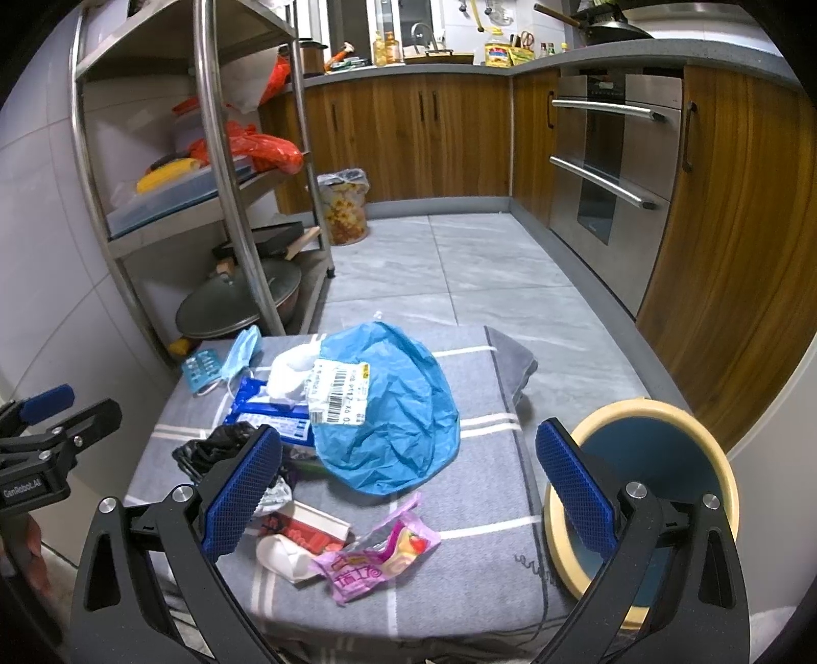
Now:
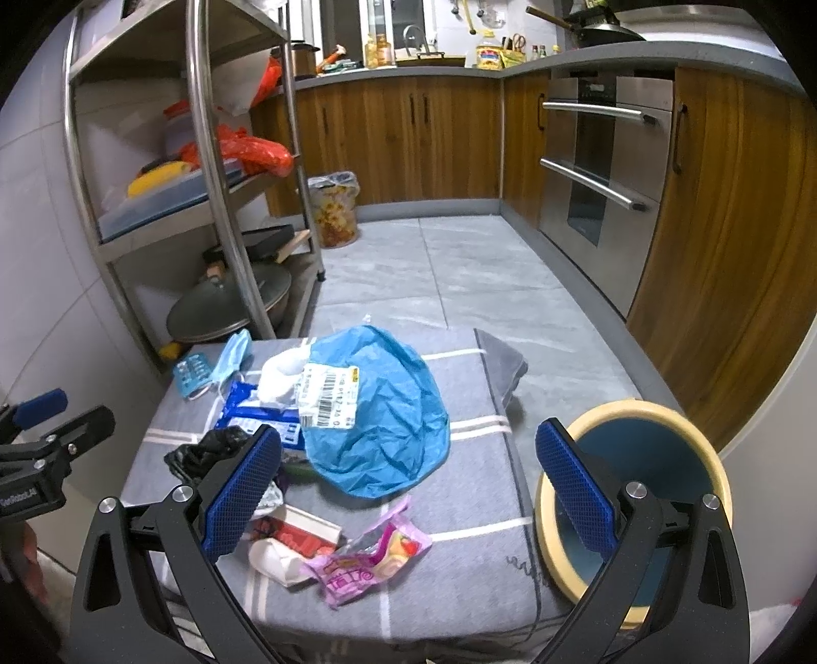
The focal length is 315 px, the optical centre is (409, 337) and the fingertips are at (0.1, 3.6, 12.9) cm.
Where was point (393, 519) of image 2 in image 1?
[403, 516]
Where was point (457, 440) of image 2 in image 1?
[468, 437]
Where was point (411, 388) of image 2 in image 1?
[422, 385]
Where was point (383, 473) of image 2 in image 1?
[393, 470]
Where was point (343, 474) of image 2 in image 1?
[353, 471]
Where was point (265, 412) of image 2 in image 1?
[274, 408]
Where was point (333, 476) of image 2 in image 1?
[342, 473]
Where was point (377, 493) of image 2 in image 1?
[387, 490]
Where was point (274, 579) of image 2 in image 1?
[281, 575]
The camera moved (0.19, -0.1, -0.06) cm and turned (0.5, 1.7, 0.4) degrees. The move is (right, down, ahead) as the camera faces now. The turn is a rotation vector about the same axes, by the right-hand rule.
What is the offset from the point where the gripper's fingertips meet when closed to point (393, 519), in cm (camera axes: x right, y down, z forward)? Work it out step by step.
Same point in image 1: (403, 516)
Lens distortion: too large to triangulate
Estimated depth ≈ 23.5 cm
Right of the camera ≈ -1.3 cm
Down from the camera ≈ 15.4 cm
Offset = (right, down, depth) − fingertips = (-1.3, 15.4, 23.5) − (0.1, 3.6, 12.9) = (-1.4, 11.8, 10.6) cm
Between the fingers? no
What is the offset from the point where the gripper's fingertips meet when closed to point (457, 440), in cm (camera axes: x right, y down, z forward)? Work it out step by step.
Same point in image 1: (468, 437)
Lens distortion: small
Corrected for the turn = (468, 437) rotated by (-0.5, -1.7, -0.4) degrees = (459, 439)
Parallax in x = 459 − 457 = 2 px, too small to triangulate
Estimated depth ≈ 33.2 cm
Right of the camera ≈ 5.3 cm
Down from the camera ≈ 11.3 cm
Offset = (right, down, depth) − fingertips = (5.3, 11.3, 33.2) − (0.1, 3.6, 12.9) = (5.2, 7.7, 20.3) cm
Between the fingers? no
